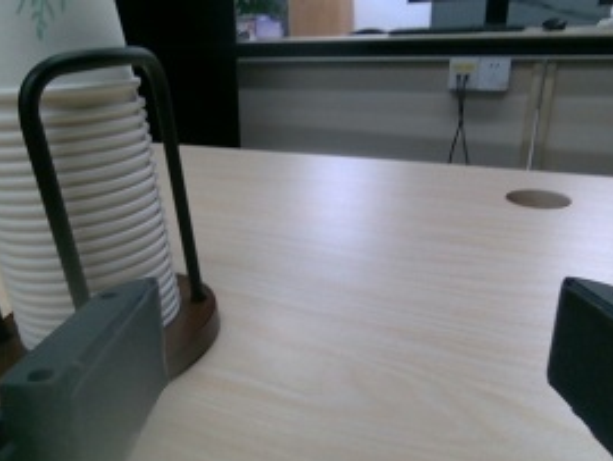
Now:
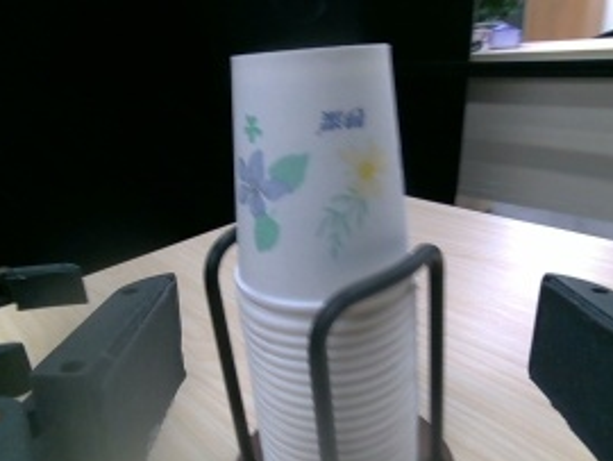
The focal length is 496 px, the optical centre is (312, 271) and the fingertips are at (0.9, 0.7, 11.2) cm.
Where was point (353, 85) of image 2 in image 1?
out of view
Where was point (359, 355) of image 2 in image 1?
[87, 152]
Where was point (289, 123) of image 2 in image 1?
out of view
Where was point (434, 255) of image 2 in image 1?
[152, 63]
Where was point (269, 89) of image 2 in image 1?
out of view
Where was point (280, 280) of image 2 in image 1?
out of view
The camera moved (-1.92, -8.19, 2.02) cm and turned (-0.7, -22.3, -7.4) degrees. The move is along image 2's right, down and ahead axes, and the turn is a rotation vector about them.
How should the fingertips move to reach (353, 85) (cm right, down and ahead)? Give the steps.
In image 1: out of view, so can't triangulate
Depth by eye ≈ 14.7 cm
Right of the camera = (x - centre x) × depth / focal length = (353 - 312) × 14.7 / 496 = 1.2 cm
Down from the camera = (y - centre y) × depth / focal length = (85 - 271) × 14.7 / 496 = -5.5 cm
Offset = (right, down, depth) - fingertips = (1.2, -5.5, 14.7) - (0.9, 0.7, 11.2) = (0.3, -6.2, 3.5) cm
Would the fingertips close on that exact spot? no
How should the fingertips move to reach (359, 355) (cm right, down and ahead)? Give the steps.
In image 1: (87, 152)
Lens distortion: small
Without the rotation = (87, 152) rotated by (0.7, 22.3, 7.4) degrees = (309, 142)
Parallax in y = 142 - 355 = -213 px
Pixels from centre = 142 - 271 = -129 px
Depth = (focal length × move down - pixels from centre × move ahead) / parallax = (496 × (-8.19) - (-129) × 2.02) / (-213) = (-4062.24 - (-260.58)) / (-213) = -3801.66 / (-213) = 17.8 cm
Right of the camera = (x - centre x) × depth / focal length = (359 - 312) × 17.8 / 496 = 1.7 cm
Down from the camera = (y - centre y) × depth / focal length = (355 - 271) × 17.8 / 496 = 3.0 cm
Offset = (right, down, depth) - fingertips = (1.7, 3.0, 17.8) - (0.9, 0.7, 11.2) = (0.8, 2.3, 6.6) cm
Would the fingertips close on that exact spot? no
